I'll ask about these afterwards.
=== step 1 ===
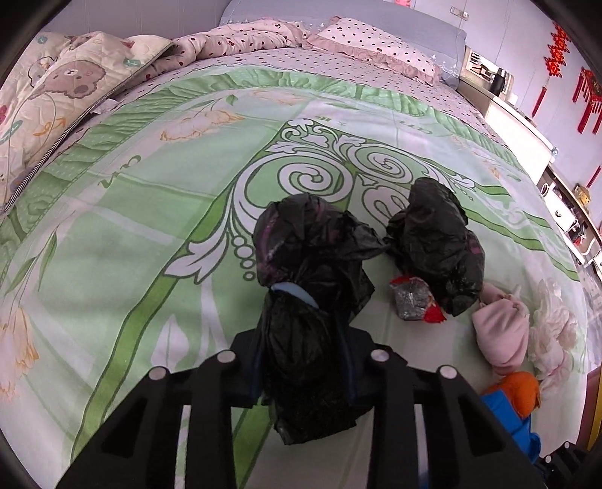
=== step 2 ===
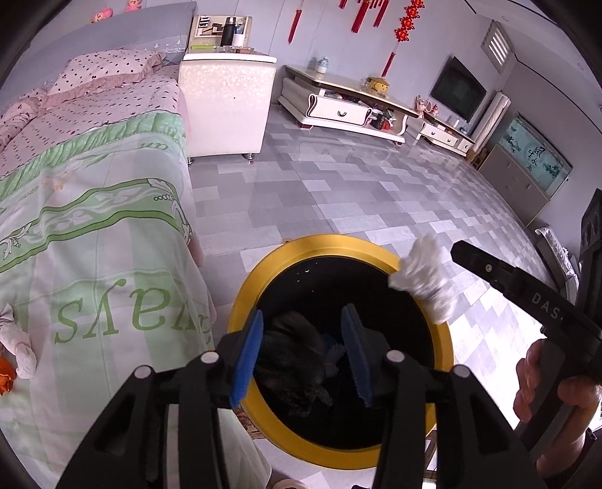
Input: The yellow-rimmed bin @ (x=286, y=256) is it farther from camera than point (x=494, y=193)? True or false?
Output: false
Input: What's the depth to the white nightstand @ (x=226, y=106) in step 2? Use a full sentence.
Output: The image puts the white nightstand @ (x=226, y=106) in step 2 at a depth of 88.5 centimeters.
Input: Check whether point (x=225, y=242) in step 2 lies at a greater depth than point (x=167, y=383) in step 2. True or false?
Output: true
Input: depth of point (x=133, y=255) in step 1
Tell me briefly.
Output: Point (x=133, y=255) in step 1 is at a depth of 13.3 centimeters.
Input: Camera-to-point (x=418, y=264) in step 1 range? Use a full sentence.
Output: The estimated depth of point (x=418, y=264) in step 1 from the camera is 12.3 centimeters.
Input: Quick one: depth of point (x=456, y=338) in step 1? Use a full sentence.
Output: From the look of it, point (x=456, y=338) in step 1 is 12.4 centimeters from the camera.
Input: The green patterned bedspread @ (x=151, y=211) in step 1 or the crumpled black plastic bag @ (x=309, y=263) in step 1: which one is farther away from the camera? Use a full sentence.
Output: Of the green patterned bedspread @ (x=151, y=211) in step 1 and the crumpled black plastic bag @ (x=309, y=263) in step 1, the more remote from the camera is the green patterned bedspread.
